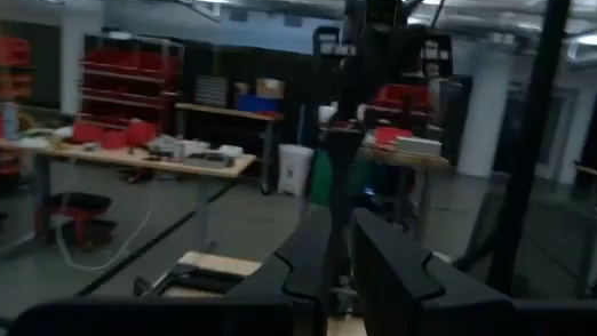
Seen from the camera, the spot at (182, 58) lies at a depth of 5.16 meters.
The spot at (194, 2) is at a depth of 5.35 meters.
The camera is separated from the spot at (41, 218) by 2.83 meters.
